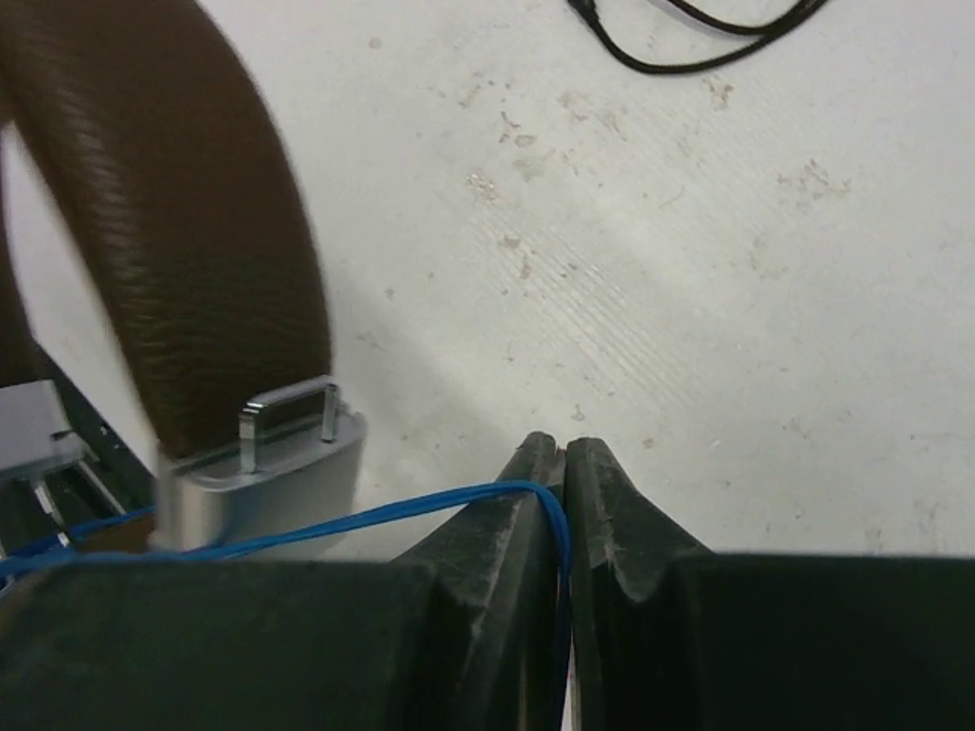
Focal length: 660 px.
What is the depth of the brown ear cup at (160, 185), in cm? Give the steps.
Physical span ≈ 3.3 cm
Opposite edges: (70, 231), (274, 129)
Span in the image = sqrt((274 - 70)^2 + (231 - 129)^2) = 228 px
Distance = focal length * physical span / span in the image = 660 * 3.3 / 228 = 9.6 cm
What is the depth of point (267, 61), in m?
0.359
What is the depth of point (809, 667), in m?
0.030
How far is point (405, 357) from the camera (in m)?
0.339
